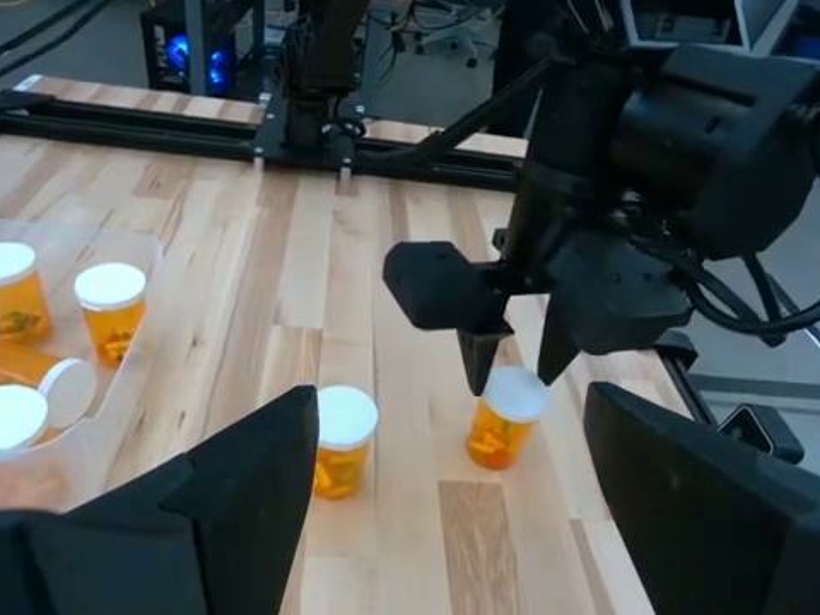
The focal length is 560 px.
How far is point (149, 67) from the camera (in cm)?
256.1
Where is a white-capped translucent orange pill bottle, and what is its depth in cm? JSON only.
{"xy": [515, 400], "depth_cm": 36.7}
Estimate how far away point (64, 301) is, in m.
0.459
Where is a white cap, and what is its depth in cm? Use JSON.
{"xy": [347, 412], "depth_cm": 33.6}
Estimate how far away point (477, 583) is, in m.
0.336
